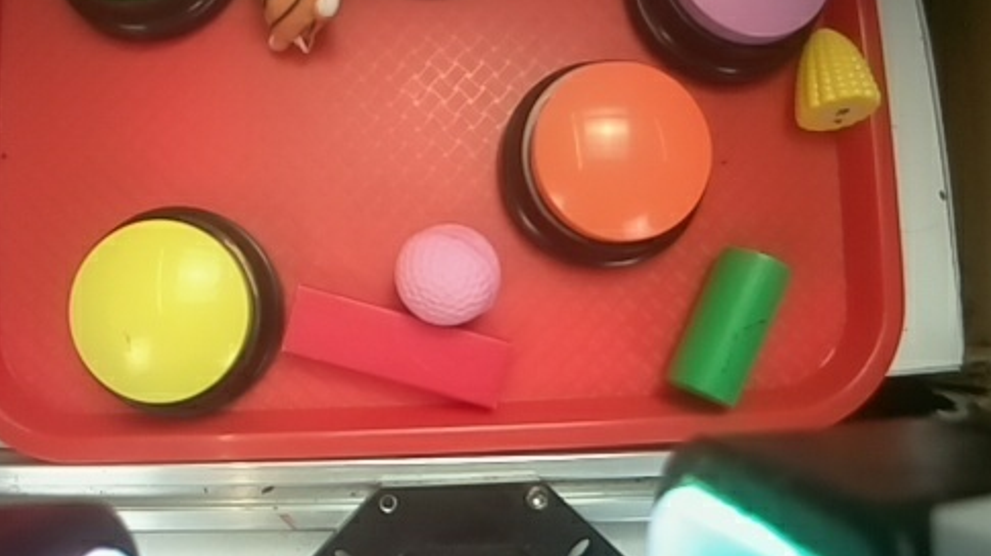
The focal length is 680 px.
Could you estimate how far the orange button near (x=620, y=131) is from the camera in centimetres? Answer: 25.9
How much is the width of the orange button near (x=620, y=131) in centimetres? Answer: 7.0
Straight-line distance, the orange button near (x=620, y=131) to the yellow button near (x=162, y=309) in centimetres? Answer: 18.9
